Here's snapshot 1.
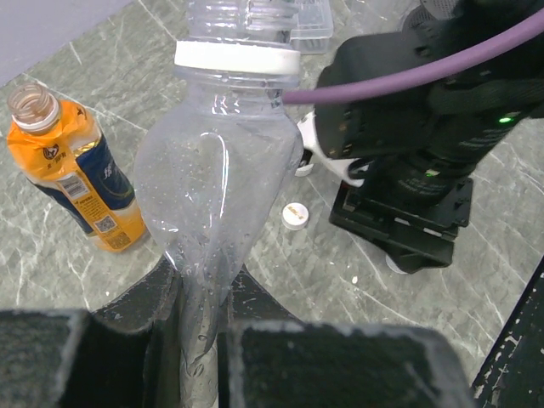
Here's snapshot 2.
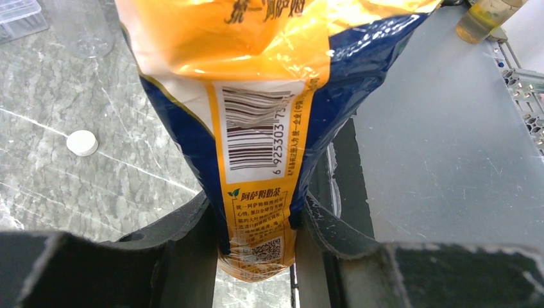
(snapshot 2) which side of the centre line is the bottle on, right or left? right
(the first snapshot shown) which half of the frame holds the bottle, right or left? left
